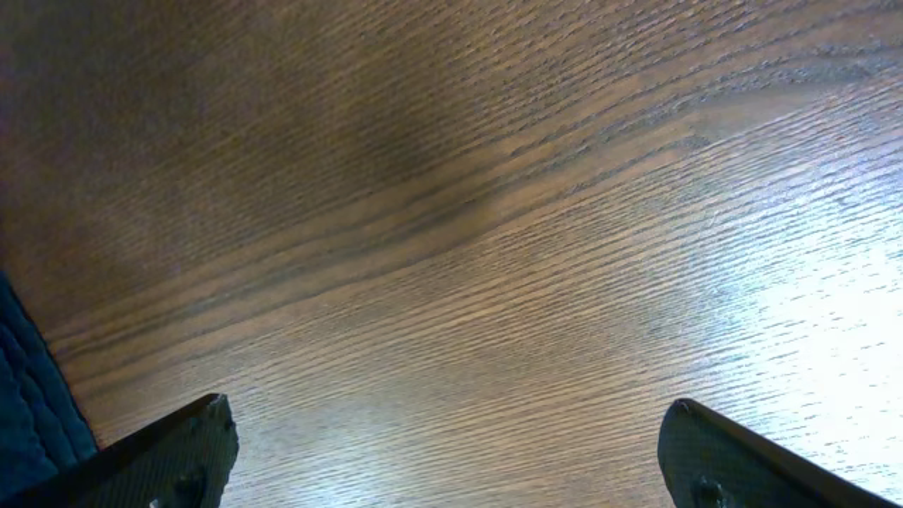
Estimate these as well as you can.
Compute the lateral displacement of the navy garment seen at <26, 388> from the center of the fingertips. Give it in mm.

left by 213

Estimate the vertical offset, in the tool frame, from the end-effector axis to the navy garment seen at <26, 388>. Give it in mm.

down by 87

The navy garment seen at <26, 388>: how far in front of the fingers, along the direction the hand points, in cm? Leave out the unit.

10.6

